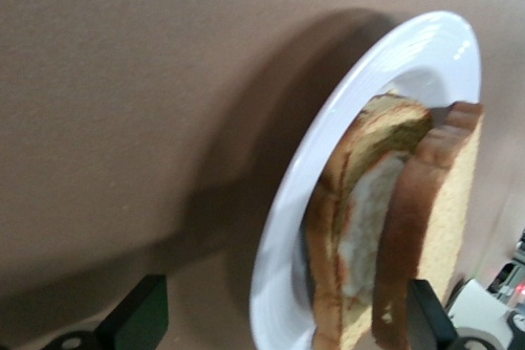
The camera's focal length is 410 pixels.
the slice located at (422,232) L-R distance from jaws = 2.3 in right
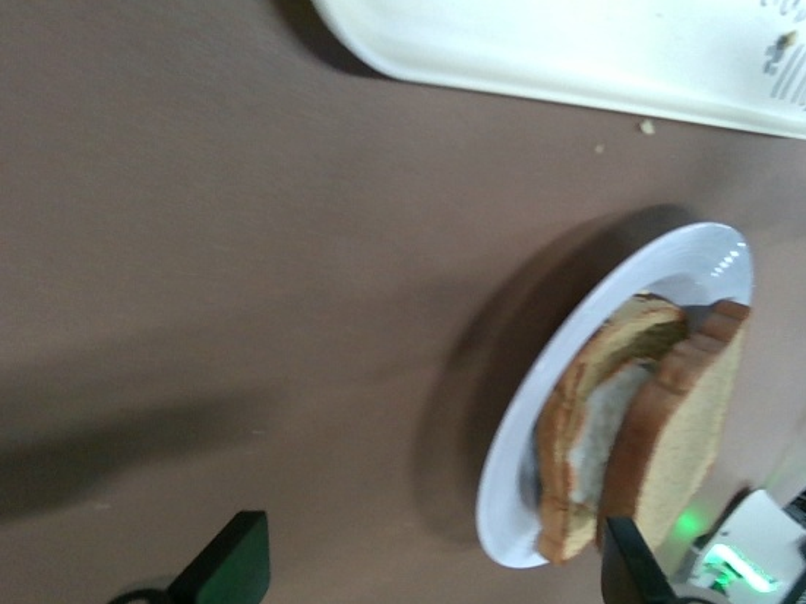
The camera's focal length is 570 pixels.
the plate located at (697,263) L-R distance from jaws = 4.9 in right
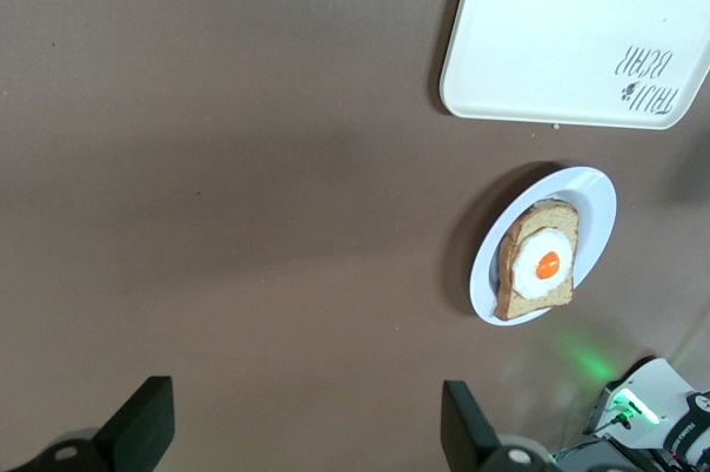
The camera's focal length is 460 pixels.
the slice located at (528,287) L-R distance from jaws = 9.3 in right
